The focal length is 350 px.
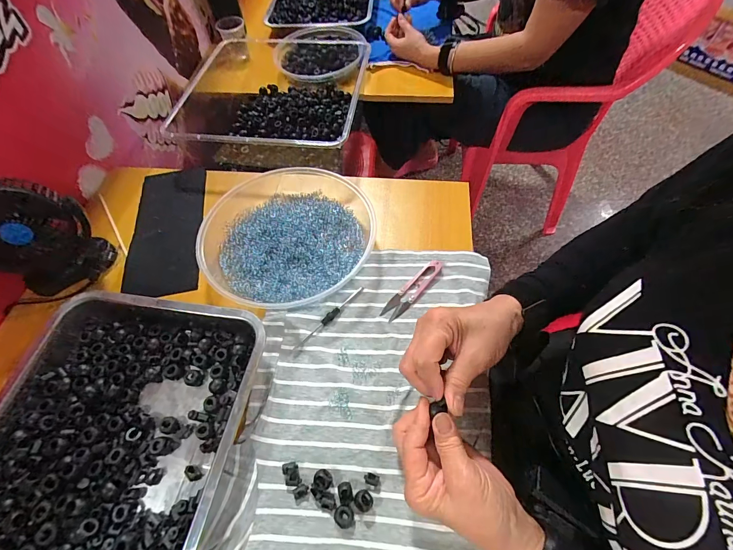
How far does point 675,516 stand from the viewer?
20.7 cm

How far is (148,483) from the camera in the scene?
0.337m

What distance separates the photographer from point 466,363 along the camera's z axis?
12.14 inches

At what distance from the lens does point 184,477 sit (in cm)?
33.9

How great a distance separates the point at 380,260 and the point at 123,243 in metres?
0.367

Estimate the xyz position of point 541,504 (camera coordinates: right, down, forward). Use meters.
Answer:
(0.156, 0.204, 0.311)

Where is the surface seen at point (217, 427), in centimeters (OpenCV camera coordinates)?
(-15.2, 15.6, 35.6)

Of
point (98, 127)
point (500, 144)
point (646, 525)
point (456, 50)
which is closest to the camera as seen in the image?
point (646, 525)

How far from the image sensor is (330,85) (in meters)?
0.726

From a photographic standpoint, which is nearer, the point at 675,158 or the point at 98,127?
the point at 98,127

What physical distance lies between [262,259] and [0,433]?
1.047ft

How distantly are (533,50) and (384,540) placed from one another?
823mm

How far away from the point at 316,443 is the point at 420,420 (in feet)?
0.387

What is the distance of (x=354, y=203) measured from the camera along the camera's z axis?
0.512 meters

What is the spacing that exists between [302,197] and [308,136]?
6.58 inches

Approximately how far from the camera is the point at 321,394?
1.248ft

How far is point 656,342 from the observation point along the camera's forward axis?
0.235 metres

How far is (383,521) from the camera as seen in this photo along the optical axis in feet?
1.047

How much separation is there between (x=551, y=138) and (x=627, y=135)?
0.817m

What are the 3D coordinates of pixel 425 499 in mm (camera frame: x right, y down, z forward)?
(49, 184, 286)

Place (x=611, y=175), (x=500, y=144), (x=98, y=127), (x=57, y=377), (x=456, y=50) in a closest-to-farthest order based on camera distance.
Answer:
(x=57, y=377), (x=98, y=127), (x=456, y=50), (x=500, y=144), (x=611, y=175)

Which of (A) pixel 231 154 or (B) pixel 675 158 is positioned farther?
(B) pixel 675 158

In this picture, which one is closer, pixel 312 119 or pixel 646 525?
pixel 646 525
